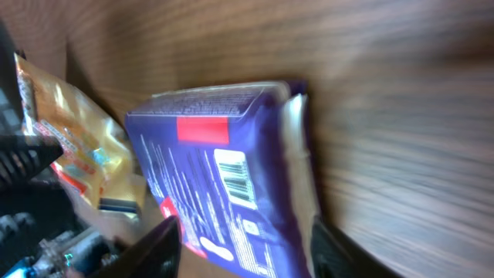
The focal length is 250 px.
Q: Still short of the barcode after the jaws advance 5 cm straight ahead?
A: Nope.
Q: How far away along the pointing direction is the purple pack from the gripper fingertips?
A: Approx. 3.6 cm.
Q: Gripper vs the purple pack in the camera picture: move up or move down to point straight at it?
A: Up, toward the purple pack.
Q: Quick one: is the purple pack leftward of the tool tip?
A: Yep.
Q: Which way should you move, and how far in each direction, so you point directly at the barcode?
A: 0.7 cm left and 1.2 cm up.
